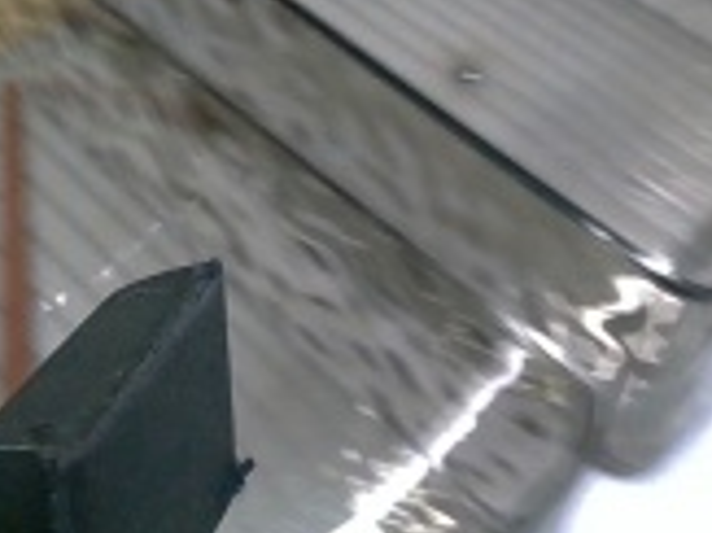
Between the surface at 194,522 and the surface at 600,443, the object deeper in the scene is the surface at 600,443.
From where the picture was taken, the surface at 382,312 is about 197mm away.
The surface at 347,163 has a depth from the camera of 238mm.
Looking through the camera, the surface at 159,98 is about 224mm away.
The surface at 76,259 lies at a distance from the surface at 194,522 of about 190mm.
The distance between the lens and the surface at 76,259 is 268mm.
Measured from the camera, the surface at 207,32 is 256mm away.
